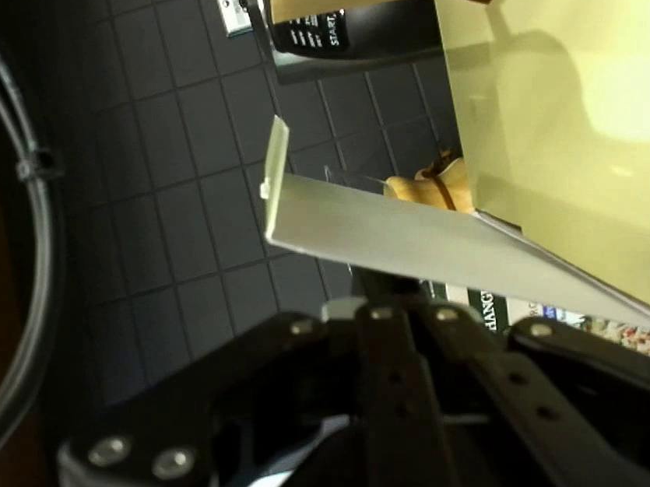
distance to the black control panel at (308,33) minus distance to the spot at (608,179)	14.4 cm
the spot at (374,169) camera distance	56.7 cm
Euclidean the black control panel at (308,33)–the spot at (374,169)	26.3 cm
